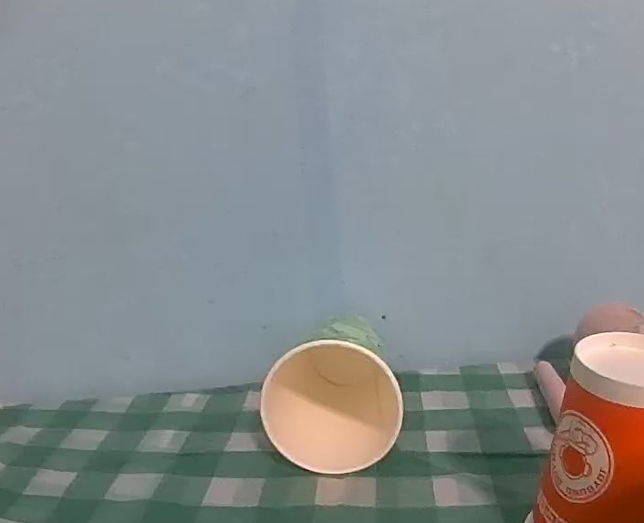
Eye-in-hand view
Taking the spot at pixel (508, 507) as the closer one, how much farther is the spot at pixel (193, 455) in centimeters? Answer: 8.9cm.
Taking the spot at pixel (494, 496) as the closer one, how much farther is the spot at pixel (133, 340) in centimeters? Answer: 18.5cm.
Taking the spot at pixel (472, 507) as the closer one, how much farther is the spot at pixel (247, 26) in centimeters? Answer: 13.1cm.
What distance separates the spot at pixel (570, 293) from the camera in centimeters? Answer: 46.8cm.
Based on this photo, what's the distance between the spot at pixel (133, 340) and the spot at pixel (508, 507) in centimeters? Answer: 34.4cm.
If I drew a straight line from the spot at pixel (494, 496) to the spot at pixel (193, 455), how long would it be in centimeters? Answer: 20.7cm.
